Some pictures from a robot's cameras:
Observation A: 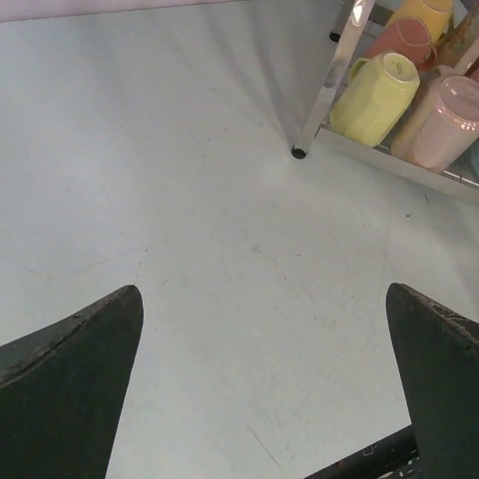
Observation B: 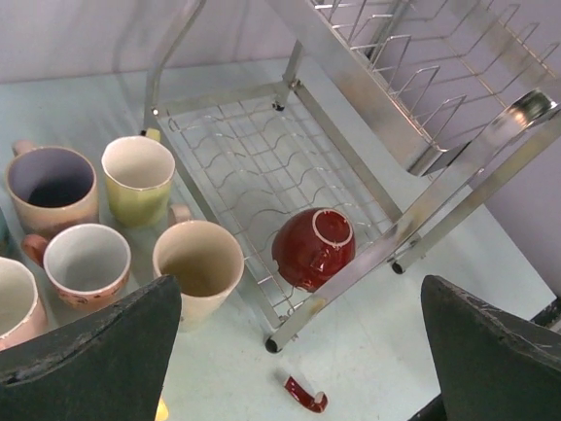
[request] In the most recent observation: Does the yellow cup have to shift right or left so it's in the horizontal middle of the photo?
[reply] right
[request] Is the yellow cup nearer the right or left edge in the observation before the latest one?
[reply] right
